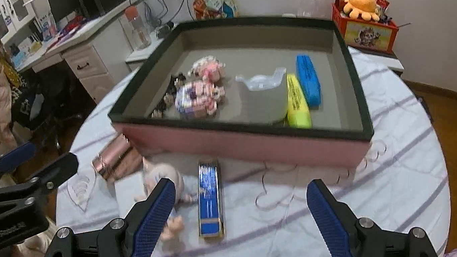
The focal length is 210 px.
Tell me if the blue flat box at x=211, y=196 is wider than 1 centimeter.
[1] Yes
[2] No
1
